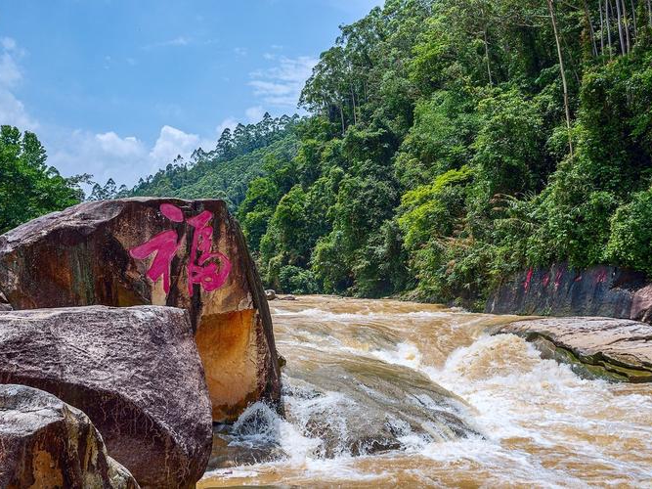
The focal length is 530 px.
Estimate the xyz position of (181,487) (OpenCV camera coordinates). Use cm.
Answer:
(-88, 148, 326)

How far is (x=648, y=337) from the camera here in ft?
29.9

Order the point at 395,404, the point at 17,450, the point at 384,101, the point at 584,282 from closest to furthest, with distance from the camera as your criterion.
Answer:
the point at 17,450 → the point at 395,404 → the point at 584,282 → the point at 384,101

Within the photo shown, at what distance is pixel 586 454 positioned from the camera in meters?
5.49

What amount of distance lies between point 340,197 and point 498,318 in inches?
752

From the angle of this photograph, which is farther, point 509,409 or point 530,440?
point 509,409

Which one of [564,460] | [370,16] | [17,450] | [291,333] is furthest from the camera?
[370,16]

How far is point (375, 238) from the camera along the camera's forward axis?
27.7 metres

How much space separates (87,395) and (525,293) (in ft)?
43.1

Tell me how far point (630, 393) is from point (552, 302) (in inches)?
214

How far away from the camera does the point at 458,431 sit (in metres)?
6.09

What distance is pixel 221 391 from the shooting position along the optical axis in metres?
5.78

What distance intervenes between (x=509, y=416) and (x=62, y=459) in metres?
6.33

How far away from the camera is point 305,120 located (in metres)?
51.7

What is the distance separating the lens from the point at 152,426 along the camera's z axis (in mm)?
3143

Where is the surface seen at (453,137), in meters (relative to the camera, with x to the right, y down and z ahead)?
(5.69, -4.79, 23.88)

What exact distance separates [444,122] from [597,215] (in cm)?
1317

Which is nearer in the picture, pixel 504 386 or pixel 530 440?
pixel 530 440

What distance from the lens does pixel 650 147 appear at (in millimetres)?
12769

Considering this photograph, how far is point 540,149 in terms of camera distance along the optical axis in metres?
17.6

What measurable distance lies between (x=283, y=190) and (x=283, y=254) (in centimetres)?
1075

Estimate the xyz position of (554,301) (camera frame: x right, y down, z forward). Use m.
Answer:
(5.62, 1.40, 13.10)

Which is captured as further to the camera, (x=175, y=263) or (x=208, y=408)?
(x=175, y=263)
